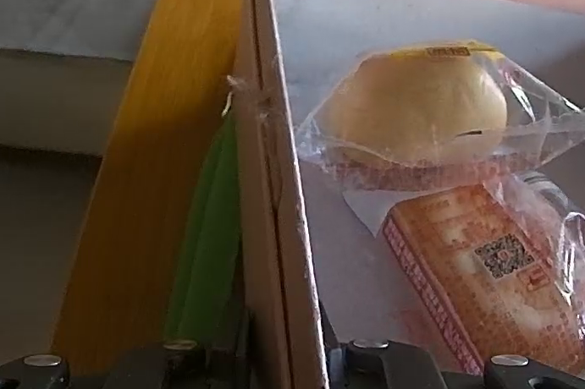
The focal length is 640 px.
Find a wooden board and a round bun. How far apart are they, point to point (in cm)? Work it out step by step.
Wooden board: pixel (114, 305), depth ~ 19.2 cm
Round bun: pixel (405, 106), depth ~ 18.4 cm
Difference across the image ~ 10.8 cm
Depth difference = 19.2 - 18.4 = 0.8 cm
Straight-line distance = sqrt(difference across the image**2 + depth difference**2) = sqrt(10.8**2 + 0.8**2) = 10.8 cm
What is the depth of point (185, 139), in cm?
24.9
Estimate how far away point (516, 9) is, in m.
0.229
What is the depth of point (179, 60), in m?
0.287
